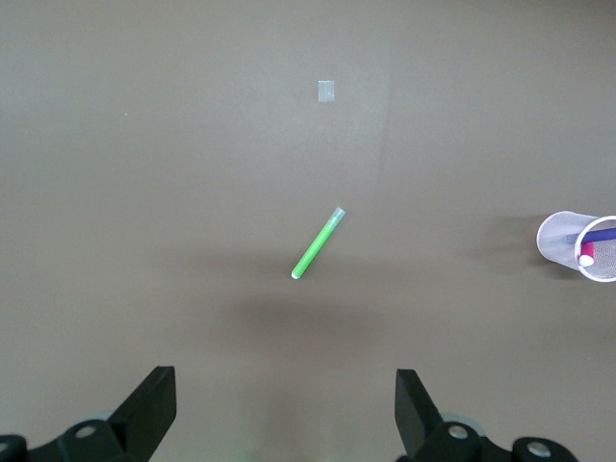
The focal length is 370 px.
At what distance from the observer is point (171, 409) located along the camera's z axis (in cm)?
14.8

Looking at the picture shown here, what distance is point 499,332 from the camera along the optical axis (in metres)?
0.62

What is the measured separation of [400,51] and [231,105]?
0.862ft

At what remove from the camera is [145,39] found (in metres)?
0.55

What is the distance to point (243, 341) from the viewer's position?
624mm

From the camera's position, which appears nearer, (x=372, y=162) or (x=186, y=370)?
(x=372, y=162)

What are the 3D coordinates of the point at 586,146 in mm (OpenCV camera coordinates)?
(420, -135, 564)

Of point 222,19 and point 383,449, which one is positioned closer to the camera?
point 222,19

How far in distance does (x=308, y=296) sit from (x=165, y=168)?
0.995 ft

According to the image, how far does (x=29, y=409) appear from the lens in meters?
0.65

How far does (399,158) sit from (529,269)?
0.28m

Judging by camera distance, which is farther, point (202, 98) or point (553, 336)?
point (553, 336)

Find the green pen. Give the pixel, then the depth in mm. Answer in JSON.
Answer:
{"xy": [318, 245], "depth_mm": 583}

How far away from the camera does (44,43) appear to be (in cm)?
54.9

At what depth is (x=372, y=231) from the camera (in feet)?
1.93

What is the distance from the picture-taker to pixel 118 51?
1.803 ft

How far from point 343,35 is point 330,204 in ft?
0.81

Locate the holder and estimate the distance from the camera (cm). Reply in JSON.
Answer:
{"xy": [558, 236], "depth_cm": 54.2}

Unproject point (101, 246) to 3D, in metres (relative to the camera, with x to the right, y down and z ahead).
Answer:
(-0.339, 0.019, 0.600)
